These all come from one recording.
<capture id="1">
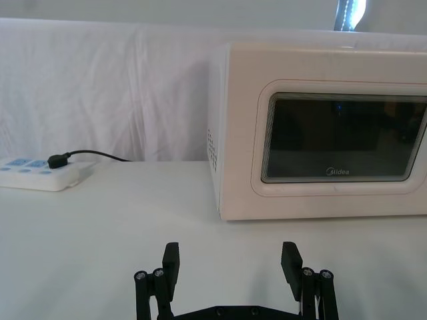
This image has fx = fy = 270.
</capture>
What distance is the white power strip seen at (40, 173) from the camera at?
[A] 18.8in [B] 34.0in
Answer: A
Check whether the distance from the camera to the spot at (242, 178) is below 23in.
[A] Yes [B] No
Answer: A
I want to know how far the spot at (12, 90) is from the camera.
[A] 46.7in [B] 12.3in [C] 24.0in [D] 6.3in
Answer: C
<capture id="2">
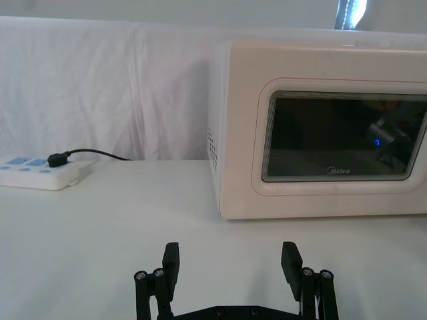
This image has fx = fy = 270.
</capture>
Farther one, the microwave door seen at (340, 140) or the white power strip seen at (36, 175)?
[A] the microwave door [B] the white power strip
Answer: B
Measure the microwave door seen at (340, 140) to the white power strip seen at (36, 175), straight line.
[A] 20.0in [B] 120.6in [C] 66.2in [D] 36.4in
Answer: A
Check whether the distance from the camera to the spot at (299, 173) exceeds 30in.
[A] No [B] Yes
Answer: A
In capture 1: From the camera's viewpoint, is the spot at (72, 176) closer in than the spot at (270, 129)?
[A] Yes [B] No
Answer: B
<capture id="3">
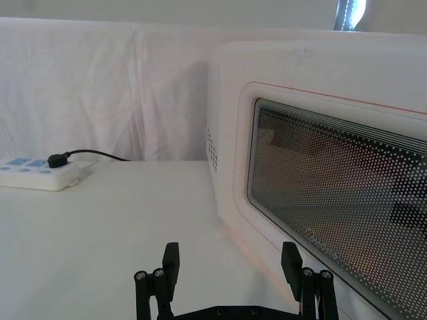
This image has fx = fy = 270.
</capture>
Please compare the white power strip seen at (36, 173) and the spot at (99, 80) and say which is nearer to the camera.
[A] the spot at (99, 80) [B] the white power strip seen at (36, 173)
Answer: B
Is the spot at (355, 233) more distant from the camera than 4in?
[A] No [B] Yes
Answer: B
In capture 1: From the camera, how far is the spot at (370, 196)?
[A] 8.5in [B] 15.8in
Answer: B
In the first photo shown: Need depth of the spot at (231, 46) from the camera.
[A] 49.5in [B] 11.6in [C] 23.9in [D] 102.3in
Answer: B
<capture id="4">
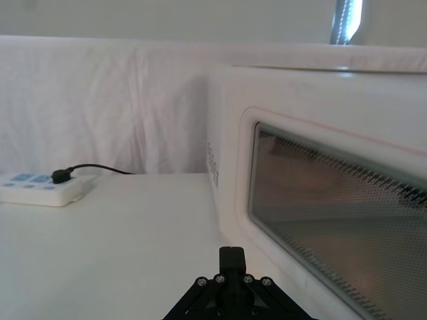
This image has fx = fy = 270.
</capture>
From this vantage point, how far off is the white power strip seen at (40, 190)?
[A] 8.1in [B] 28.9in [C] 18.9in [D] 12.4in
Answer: C
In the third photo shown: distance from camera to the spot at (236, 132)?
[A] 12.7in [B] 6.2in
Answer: A
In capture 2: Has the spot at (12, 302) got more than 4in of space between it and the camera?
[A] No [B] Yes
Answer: B
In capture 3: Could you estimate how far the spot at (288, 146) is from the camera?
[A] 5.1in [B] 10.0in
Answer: B
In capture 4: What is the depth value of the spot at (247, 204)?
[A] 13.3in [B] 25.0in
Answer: A
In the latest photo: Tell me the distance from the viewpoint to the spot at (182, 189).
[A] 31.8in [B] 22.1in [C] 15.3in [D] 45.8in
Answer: B
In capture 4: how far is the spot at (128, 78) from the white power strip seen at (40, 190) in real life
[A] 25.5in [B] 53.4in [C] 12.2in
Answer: C
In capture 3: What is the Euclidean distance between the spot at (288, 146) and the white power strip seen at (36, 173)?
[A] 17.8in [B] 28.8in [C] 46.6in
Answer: A
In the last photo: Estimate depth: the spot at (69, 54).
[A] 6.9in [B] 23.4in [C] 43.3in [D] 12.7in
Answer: B
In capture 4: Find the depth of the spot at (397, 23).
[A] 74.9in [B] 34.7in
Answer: B
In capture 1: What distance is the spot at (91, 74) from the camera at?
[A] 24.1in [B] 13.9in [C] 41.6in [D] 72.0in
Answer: A
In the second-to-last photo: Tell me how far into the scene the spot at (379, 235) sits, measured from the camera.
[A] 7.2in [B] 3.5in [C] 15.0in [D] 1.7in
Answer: A
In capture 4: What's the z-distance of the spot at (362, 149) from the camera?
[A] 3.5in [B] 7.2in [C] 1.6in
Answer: B
